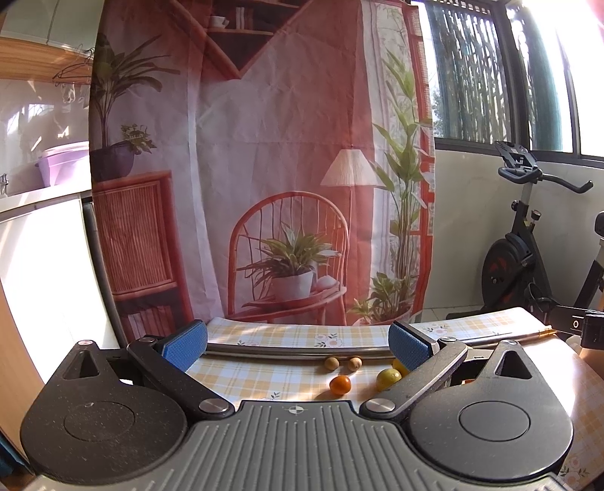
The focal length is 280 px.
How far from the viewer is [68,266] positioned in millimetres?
918

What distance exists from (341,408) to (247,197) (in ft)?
2.350

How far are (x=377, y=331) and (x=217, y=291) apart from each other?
1.450 ft

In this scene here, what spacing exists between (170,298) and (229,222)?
258 mm

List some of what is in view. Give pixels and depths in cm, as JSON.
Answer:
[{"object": "small orange fruit", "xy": [339, 385], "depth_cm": 44.8}, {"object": "checked tablecloth", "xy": [264, 373], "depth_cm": 52.4}]

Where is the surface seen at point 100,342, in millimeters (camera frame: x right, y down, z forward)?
(-961, 427, 1093)

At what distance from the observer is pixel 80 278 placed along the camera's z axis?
993 mm

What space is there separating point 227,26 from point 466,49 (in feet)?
5.437

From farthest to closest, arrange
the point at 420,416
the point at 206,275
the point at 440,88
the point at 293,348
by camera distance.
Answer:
the point at 440,88 > the point at 206,275 > the point at 293,348 > the point at 420,416

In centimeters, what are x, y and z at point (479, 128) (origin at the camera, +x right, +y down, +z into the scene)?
(117.6, -81.7, 139.8)

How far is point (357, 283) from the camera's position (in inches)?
40.15

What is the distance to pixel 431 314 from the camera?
1579 millimetres

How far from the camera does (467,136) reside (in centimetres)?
143.4

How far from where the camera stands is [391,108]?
0.893 meters

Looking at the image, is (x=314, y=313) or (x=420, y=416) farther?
(x=314, y=313)

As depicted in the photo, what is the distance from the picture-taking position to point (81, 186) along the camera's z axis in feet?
3.303

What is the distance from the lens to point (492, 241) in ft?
4.727

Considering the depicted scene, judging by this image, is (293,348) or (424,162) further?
(424,162)
